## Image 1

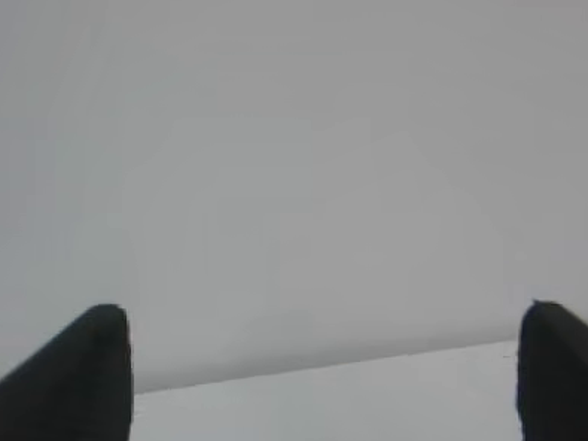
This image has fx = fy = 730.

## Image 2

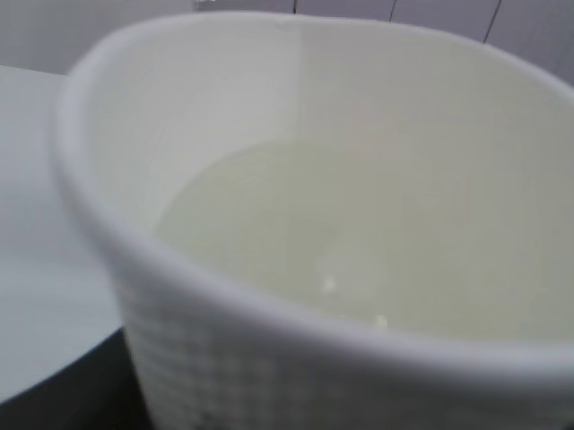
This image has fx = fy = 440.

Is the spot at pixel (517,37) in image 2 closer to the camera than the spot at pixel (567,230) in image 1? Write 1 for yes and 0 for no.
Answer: 0
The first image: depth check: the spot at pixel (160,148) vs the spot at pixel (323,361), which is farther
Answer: the spot at pixel (323,361)
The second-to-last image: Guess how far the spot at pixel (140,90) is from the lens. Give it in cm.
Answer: around 47.1 centimeters
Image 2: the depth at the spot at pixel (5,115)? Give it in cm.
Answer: around 42.1 centimeters
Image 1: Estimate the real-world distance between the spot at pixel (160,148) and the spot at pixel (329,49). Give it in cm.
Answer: around 13.4 centimeters
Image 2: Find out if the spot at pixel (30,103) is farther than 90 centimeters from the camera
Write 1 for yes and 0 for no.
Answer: 0
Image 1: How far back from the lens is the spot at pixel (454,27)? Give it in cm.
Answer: around 51.9 centimeters
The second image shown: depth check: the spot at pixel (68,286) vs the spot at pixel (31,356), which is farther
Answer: the spot at pixel (68,286)
